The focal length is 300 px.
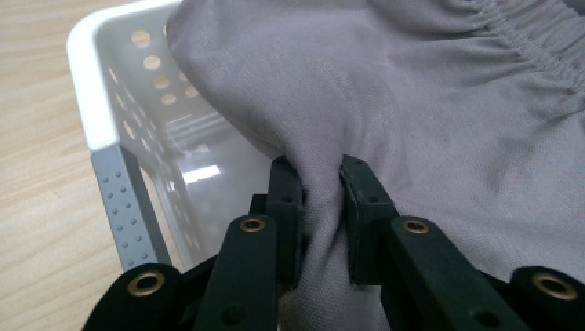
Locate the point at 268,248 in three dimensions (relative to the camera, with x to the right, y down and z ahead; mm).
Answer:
(-5, 18, 63)

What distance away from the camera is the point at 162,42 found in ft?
0.48

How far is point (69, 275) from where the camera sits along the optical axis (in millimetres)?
162

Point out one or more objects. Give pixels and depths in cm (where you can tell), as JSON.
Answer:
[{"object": "white perforated basket", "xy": [88, 83], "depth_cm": 11.4}, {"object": "elastic waistband", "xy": [531, 47]}]

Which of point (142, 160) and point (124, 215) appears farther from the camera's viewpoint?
point (142, 160)

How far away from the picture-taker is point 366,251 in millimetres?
78

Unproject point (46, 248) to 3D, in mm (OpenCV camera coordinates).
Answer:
(-137, 47, 166)

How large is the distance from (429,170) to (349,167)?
0.229 feet

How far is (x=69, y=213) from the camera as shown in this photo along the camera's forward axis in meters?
0.17

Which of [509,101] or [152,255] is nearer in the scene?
[152,255]

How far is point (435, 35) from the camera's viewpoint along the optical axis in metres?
0.17

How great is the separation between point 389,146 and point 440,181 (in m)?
0.03

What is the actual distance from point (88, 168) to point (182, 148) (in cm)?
5.8

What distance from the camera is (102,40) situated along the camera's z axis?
0.418ft

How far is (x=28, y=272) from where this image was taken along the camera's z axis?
161 mm

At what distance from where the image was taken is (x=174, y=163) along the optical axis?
0.625ft

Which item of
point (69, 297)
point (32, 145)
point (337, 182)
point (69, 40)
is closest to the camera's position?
point (337, 182)

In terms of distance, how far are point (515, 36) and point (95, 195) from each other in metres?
0.26
